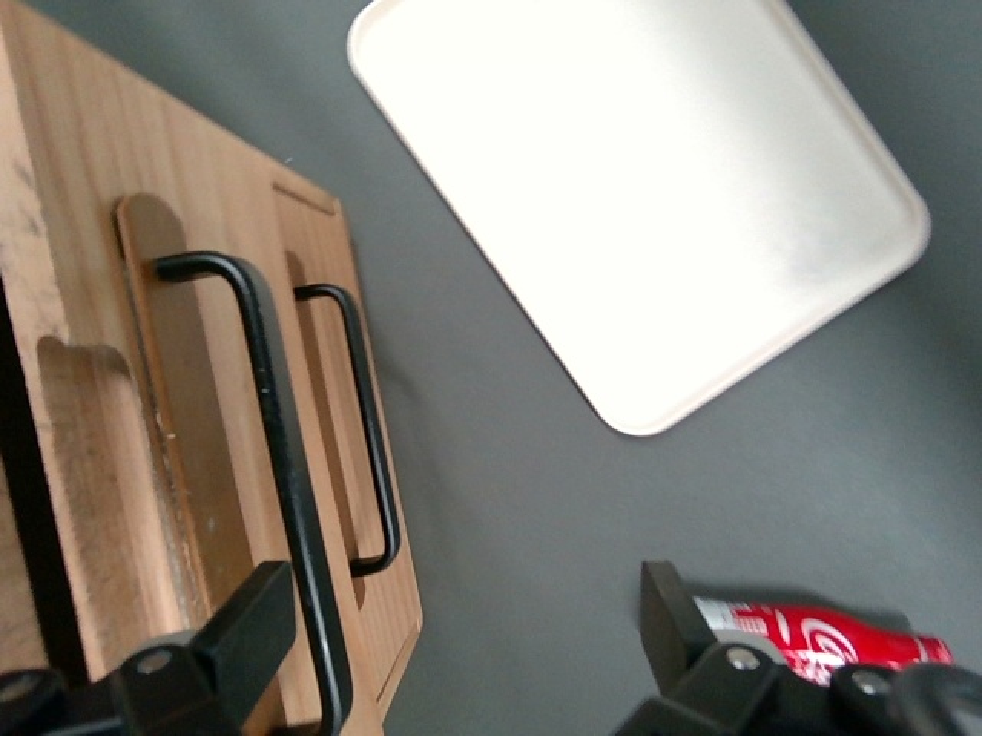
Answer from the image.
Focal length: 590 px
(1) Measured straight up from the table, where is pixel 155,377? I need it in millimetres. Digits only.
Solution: 279
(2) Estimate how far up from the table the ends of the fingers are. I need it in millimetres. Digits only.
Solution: 311
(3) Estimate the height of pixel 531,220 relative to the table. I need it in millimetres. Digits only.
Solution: 0
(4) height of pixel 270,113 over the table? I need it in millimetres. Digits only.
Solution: 0
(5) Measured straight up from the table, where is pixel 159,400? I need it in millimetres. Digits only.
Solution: 281
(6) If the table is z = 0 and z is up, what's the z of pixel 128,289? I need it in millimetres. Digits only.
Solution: 279
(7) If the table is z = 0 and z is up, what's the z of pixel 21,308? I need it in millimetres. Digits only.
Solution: 309
